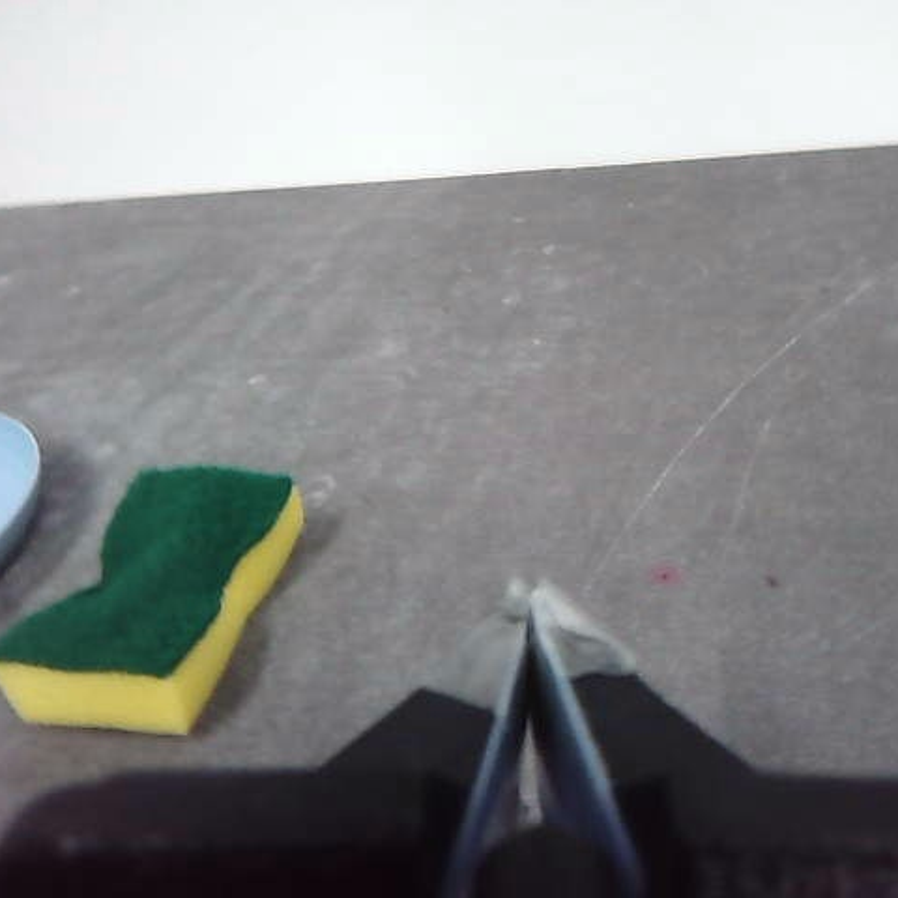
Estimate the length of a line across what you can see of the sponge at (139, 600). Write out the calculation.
Physical size ~ 10.3 cm
Edges: (70, 724), (214, 468)
Apparent size = sqrt((214 - 70)**2 + (724 - 468)**2) = 294 px
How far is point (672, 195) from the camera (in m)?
0.667
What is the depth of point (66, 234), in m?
0.743
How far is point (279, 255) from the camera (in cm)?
64.4
